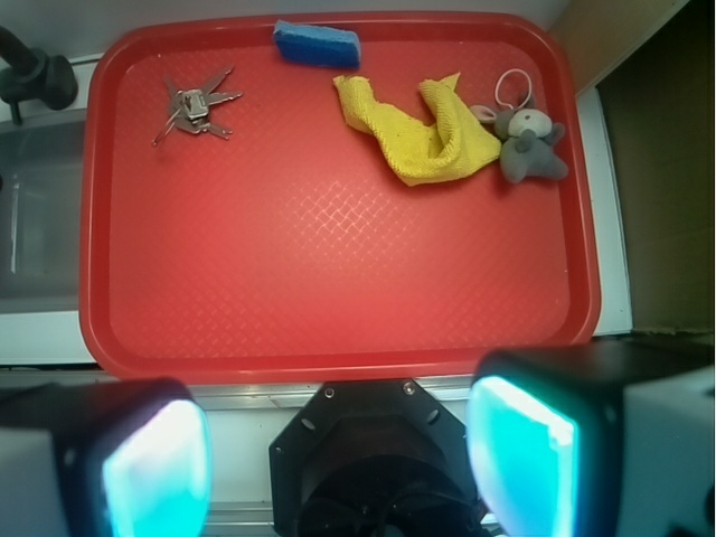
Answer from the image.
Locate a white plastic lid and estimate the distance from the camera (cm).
Not visible

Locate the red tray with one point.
column 337, row 280

